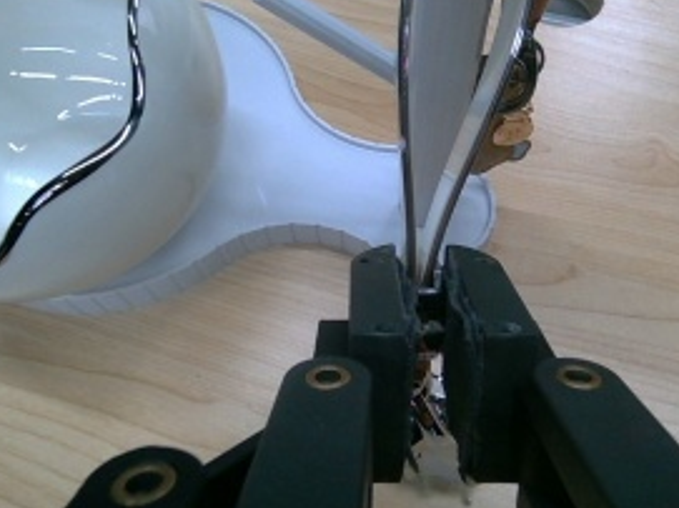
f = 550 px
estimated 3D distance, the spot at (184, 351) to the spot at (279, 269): 4.9 cm.
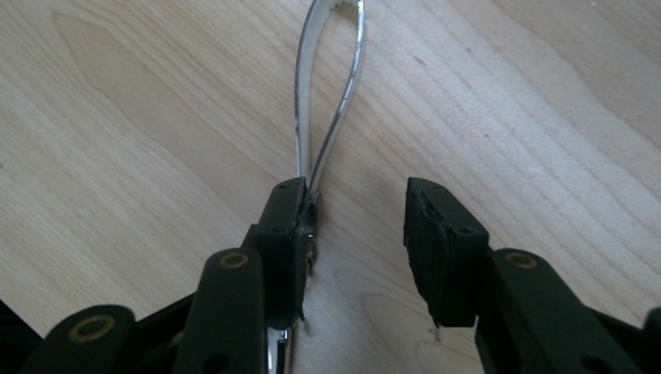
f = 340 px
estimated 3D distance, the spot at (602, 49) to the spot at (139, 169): 18.1 cm.
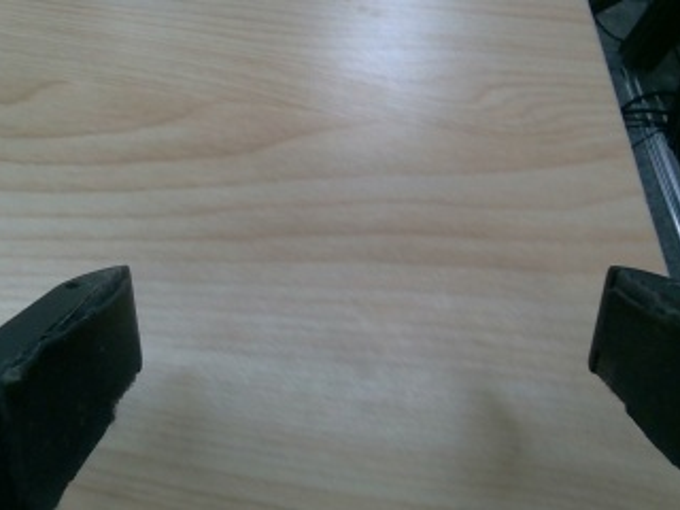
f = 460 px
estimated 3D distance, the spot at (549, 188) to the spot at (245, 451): 12.0 cm.
